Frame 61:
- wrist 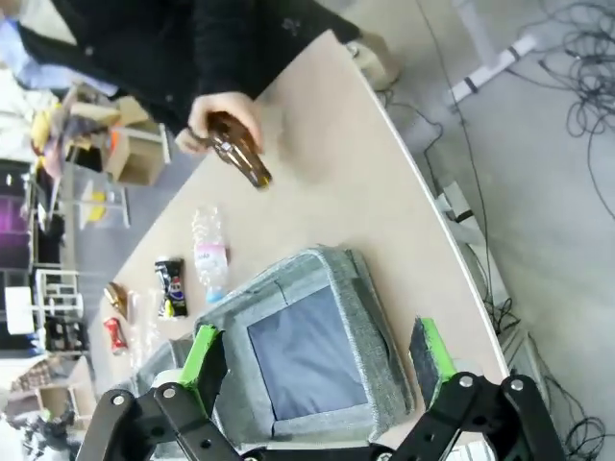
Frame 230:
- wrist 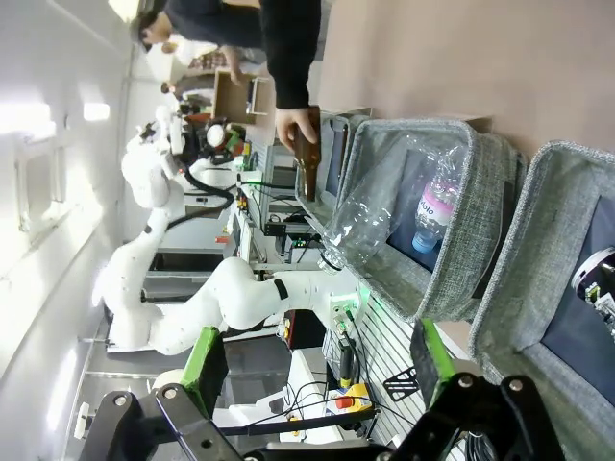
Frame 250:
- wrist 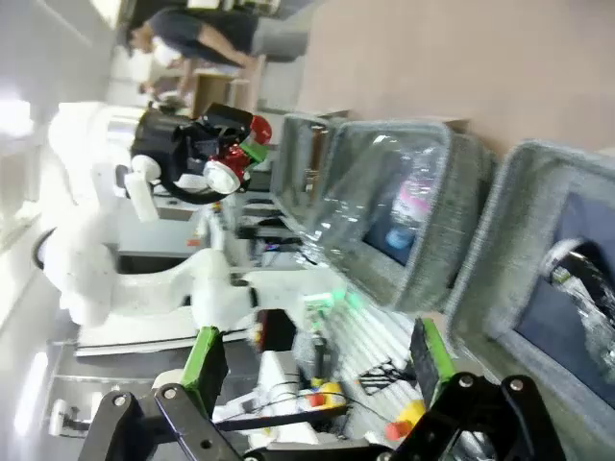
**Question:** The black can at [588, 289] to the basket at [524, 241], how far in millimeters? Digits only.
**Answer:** 108

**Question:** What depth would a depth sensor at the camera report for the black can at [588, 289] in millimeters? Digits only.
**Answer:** 222

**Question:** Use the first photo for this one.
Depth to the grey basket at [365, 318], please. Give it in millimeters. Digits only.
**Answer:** 366

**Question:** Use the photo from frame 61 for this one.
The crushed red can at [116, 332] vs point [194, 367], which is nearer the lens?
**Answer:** point [194, 367]

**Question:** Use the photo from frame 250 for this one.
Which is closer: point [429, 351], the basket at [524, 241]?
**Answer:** point [429, 351]

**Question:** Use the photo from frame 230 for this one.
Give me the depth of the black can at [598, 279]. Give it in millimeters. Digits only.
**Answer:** 202

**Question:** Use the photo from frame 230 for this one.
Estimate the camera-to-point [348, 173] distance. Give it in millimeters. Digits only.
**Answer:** 575

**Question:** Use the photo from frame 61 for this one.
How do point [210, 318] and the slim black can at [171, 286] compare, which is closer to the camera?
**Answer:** point [210, 318]

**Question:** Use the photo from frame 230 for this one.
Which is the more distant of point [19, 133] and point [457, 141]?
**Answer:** point [19, 133]

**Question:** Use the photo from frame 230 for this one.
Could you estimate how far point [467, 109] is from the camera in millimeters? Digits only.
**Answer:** 418

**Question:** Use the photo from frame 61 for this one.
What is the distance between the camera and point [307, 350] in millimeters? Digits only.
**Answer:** 463

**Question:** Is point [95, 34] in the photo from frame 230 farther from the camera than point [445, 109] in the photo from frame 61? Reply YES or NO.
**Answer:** YES

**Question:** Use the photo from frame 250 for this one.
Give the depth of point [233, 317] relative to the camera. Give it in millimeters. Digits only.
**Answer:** 925

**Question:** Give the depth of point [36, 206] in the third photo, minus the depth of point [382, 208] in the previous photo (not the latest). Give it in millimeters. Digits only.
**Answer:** 2242

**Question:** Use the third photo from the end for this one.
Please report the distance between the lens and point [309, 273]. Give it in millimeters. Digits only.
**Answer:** 452

